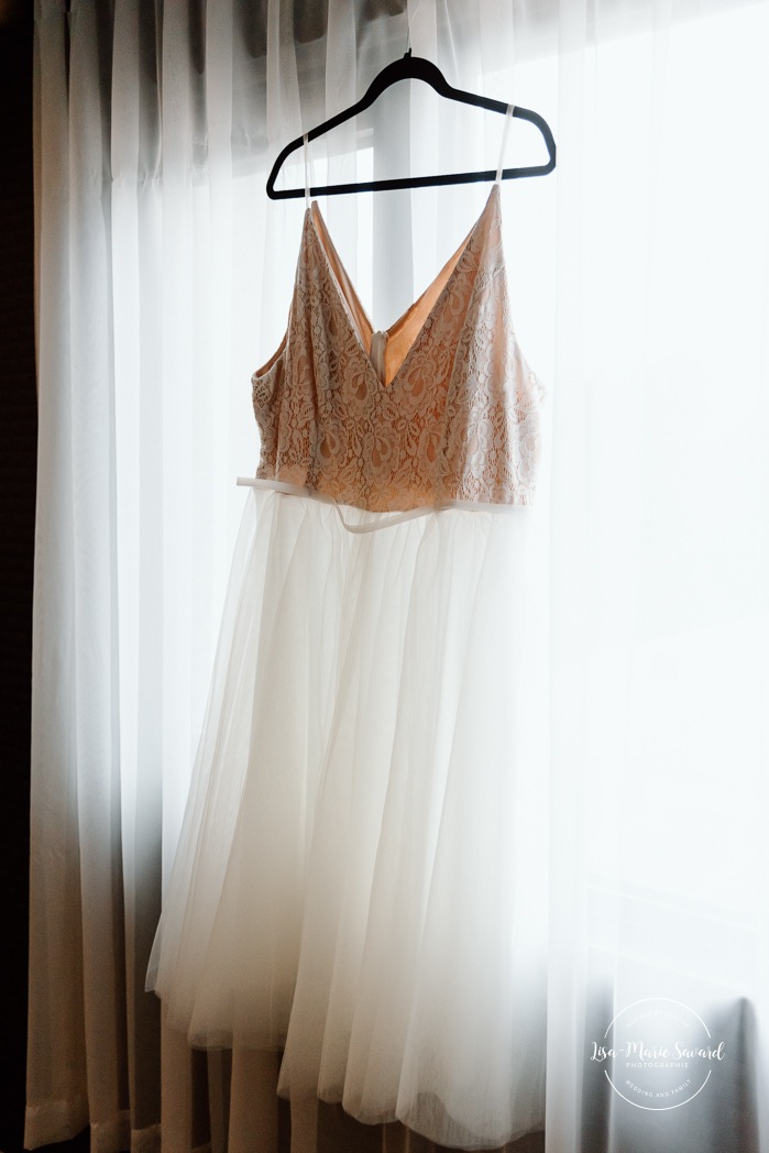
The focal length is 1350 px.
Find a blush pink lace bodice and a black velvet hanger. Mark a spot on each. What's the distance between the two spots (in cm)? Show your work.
Blush pink lace bodice: pixel (402, 385), depth ≈ 202.8 cm
Black velvet hanger: pixel (440, 88), depth ≈ 196.6 cm
Difference across the image ≈ 42.8 cm
Depth difference = 202.8 - 196.6 = 6.2 cm
Distance = √(difference across the image² + depth difference²) = √(42.8² + 6.2²) = 43.2 cm
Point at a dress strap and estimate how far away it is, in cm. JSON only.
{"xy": [504, 141], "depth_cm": 193.8}
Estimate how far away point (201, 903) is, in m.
2.177
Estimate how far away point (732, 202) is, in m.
1.824
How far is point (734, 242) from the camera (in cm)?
182.7
